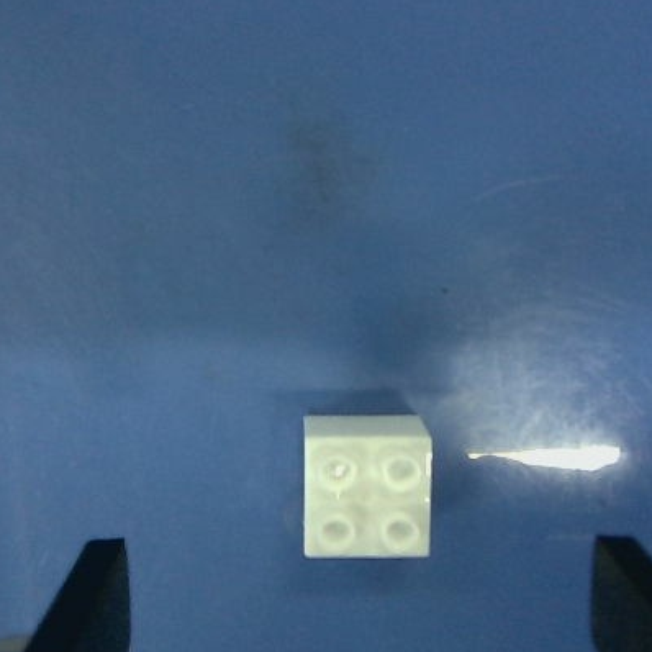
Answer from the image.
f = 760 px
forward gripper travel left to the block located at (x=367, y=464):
40 mm
